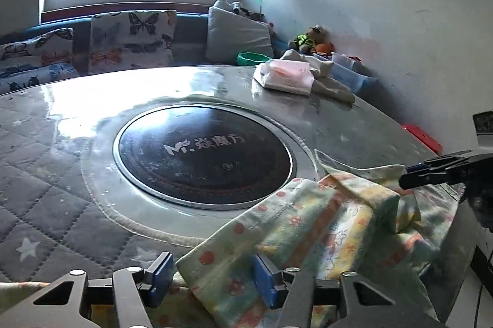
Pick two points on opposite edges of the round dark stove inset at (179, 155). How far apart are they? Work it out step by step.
True size ≈ 23.1 cm
Edge pixels: (113, 152), (293, 161)
Apparent size = √((293 - 113)² + (161 - 152)²) = 180 px
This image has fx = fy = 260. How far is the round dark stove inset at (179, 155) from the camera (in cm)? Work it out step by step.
Distance from the camera = focal length · true size / apparent size = 260 · 23.1 / 180 = 33.4 cm
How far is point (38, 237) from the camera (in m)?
0.19
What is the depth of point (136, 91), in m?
0.44
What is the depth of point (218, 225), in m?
0.23
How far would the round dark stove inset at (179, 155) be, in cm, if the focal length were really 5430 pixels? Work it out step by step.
Distance from the camera = focal length · true size / apparent size = 5430 · 23.1 / 180 = 696.9 cm
